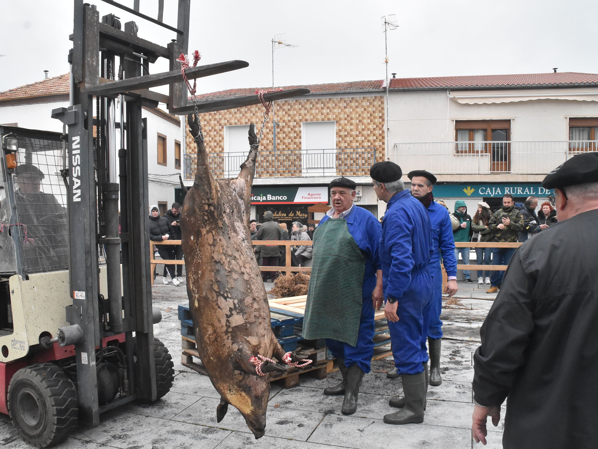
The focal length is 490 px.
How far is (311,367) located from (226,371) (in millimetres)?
2598

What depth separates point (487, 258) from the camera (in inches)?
439

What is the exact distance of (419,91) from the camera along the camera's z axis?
20.3m

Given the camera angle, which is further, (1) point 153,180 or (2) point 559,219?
(1) point 153,180

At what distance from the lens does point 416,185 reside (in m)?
5.14

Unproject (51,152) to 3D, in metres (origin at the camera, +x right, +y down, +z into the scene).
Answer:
(-2.17, -0.63, 4.24)

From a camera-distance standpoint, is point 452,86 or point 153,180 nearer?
point 452,86

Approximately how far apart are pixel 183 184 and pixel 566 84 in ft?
69.1

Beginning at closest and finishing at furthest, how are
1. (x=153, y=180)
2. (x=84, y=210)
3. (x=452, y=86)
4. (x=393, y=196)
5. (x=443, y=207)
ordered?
(x=84, y=210) < (x=393, y=196) < (x=443, y=207) < (x=452, y=86) < (x=153, y=180)

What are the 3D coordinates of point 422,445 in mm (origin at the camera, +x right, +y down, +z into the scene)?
(899, 1615, 3616)

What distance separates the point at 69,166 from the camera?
3721mm

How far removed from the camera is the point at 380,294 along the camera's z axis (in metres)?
4.34

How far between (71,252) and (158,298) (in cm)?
659

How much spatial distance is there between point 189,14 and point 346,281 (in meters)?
2.67

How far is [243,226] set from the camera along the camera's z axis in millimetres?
2949

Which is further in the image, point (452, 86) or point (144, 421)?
point (452, 86)

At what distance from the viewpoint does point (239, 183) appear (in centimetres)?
307

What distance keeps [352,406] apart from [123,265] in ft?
7.54

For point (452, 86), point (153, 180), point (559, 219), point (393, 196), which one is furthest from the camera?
point (153, 180)

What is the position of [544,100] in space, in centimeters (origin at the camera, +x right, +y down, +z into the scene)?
(992, -504, 2017)

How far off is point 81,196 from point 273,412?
2.39 m

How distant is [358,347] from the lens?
4.41m

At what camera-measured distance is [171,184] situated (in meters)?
26.7
